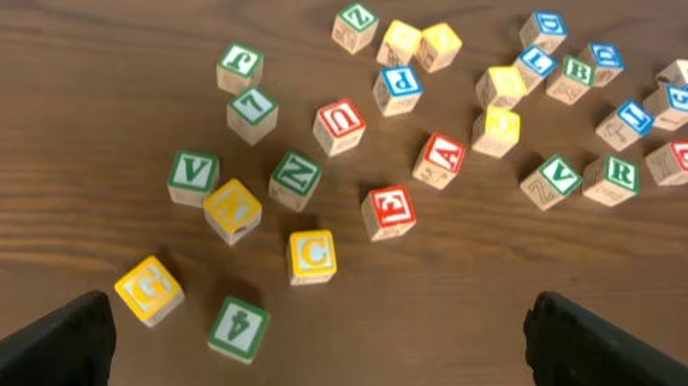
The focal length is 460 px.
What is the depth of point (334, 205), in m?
0.366
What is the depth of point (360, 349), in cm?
31.8
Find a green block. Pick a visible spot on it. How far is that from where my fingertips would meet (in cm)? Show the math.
Where the fingertips would meet: at (312, 318), depth ≈ 9.5 cm
Green block: at (239, 325), depth ≈ 28.6 cm
Ahead = object depth - fingertip depth = 28.6 - 9.5 = 19.1 cm
Right of the fingertips ≈ -4.7 cm
Down from the fingertips ≈ 7.2 cm
Straight-line distance = √(ahead² + right² + down²) = √(19.1² + (-4.7)² + 7.2²) = 20.9 cm
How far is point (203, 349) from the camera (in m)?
0.303
